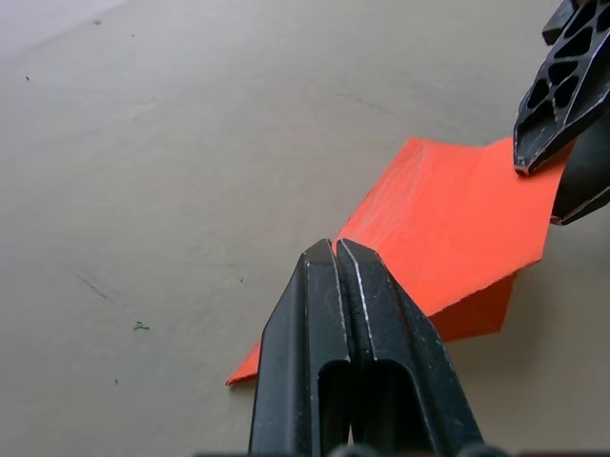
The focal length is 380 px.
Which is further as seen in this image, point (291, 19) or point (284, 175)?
point (291, 19)

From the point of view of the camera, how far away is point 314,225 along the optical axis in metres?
0.155

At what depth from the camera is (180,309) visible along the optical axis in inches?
4.97

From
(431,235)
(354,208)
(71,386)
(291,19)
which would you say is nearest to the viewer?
(71,386)

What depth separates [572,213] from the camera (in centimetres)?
14.3

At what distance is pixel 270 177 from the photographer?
165mm

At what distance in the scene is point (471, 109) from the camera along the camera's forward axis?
214 mm

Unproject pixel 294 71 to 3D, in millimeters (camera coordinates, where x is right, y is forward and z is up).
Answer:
(-6, 208, 86)

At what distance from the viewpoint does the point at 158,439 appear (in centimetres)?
10.5

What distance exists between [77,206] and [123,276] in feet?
0.117

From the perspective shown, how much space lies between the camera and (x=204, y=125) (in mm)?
175

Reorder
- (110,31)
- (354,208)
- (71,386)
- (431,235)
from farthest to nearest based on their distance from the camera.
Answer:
(110,31) > (354,208) > (431,235) > (71,386)

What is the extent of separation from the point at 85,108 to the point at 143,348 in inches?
4.49

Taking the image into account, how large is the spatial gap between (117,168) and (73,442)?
0.099 meters

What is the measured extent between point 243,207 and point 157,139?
52 millimetres

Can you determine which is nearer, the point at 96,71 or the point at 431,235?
the point at 431,235

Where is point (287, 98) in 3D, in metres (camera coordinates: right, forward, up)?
(-0.009, 0.195, 0.067)

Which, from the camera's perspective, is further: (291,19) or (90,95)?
(291,19)

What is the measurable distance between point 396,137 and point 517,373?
11.9cm

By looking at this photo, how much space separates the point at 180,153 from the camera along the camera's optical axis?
6.43 inches

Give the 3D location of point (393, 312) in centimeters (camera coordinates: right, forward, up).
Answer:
(1.5, 6.6, -1.5)

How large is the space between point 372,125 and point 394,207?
0.062m

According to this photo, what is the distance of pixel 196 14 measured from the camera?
8.75 inches
